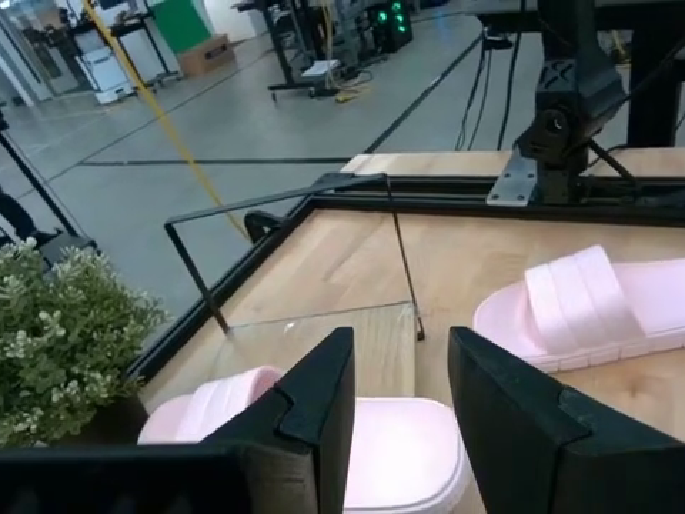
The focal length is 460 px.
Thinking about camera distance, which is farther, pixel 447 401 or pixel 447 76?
pixel 447 76

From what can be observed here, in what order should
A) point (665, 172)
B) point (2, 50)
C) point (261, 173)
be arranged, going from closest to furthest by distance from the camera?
point (665, 172)
point (261, 173)
point (2, 50)

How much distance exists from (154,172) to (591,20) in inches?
145.58

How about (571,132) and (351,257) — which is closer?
(571,132)

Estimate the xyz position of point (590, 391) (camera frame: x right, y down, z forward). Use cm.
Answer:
(19.8, 10.8, 36.0)

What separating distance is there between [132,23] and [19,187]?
3185mm

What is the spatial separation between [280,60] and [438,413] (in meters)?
4.511

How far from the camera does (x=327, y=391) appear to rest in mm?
72

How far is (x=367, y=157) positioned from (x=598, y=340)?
1.859ft

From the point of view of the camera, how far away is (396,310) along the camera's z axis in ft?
1.437

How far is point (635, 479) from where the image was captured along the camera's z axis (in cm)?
4.4

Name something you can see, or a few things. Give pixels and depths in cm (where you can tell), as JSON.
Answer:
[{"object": "shelf", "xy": [324, 334]}, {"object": "potted plant", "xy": [12, 343], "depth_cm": 32.2}]

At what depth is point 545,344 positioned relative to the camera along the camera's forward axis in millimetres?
370

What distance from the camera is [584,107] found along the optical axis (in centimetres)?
45.5

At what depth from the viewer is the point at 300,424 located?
6.2 centimetres

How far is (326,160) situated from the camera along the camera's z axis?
2.900m

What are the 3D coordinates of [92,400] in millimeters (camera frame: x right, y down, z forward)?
(-187, 107, 347)

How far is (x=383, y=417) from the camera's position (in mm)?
317
